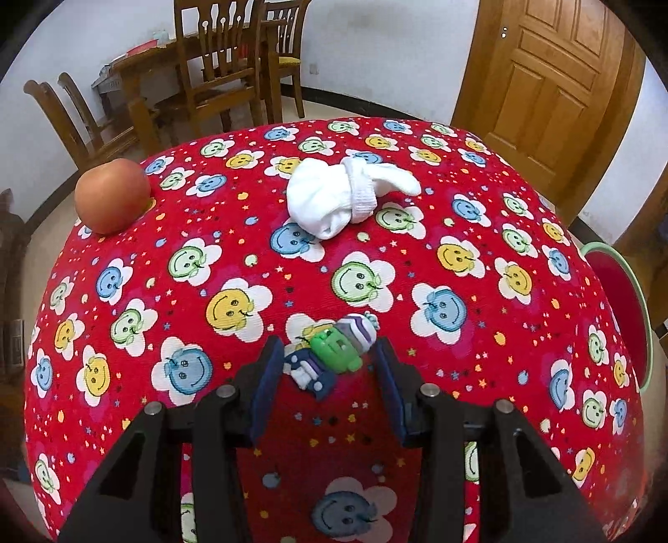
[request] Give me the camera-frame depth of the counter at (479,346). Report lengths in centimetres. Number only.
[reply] 12.3
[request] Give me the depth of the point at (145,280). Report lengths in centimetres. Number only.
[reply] 14.0
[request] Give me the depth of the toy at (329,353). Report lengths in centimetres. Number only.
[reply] 11.0
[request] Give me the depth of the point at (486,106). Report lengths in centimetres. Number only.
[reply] 113.9
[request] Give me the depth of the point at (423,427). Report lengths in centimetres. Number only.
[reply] 6.4
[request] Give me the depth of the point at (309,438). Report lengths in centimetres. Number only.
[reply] 9.9
